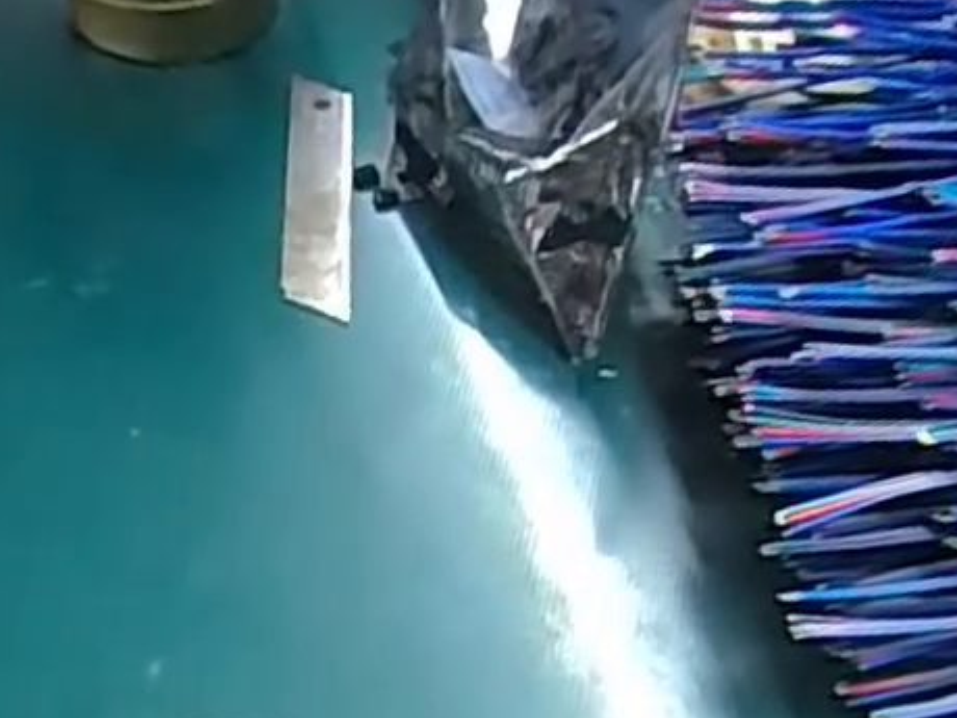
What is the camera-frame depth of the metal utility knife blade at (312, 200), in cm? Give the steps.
Edge pixels: (318, 82), (315, 313)
Physical size across the view ~ 6.4 cm
Size in pixels = sqrt((318 - 315)**2 + (313 - 82)**2) = 231 px
Focal length ~ 1480 px
Depth = focal length * physical size / size in pixels = 1480 * 6.4 / 231 = 41.0 cm
